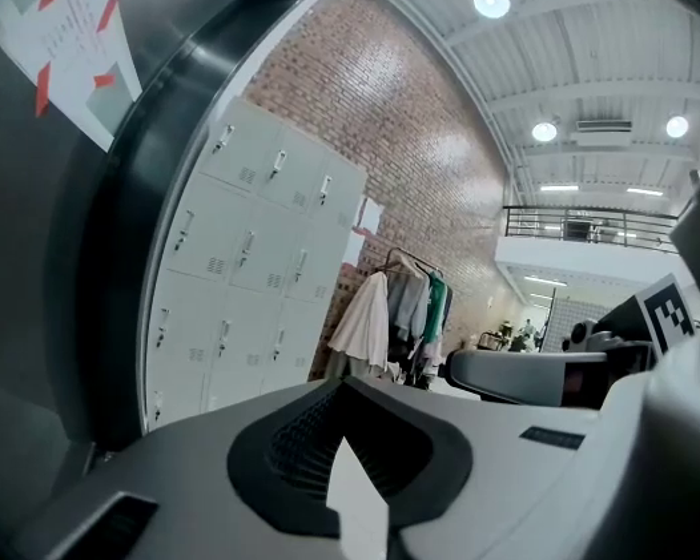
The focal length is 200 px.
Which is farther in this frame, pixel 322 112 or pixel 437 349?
pixel 437 349

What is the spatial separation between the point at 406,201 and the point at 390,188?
28.9 centimetres

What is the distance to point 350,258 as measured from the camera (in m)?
1.762

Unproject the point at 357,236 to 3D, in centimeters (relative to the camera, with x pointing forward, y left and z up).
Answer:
(176.6, -6.6, 39.3)

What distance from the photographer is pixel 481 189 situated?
3504 mm

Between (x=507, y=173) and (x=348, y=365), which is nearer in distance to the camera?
(x=348, y=365)

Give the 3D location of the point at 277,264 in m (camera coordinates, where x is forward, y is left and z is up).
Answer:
(0.967, 0.363, 0.079)

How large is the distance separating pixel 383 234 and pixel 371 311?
830 millimetres

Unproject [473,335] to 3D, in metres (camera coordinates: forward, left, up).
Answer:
(4.218, -2.870, -1.315)

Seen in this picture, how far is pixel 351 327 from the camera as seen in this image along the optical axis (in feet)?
5.095

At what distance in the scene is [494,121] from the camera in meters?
3.571

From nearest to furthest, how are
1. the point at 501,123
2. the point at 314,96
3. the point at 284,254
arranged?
the point at 284,254
the point at 314,96
the point at 501,123

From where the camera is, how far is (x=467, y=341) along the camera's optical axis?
3986 millimetres

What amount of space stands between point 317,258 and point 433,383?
2.333 metres

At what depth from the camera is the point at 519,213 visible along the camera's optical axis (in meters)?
4.463

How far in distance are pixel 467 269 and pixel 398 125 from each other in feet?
8.969

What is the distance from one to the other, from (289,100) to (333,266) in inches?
52.40

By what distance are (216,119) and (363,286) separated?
144.8cm

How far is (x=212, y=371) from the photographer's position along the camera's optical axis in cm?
83.8

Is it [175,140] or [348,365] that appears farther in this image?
[348,365]

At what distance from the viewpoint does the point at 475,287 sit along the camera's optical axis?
152.35 inches

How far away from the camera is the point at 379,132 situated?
5.682 feet

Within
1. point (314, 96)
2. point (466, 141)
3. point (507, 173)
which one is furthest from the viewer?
point (507, 173)
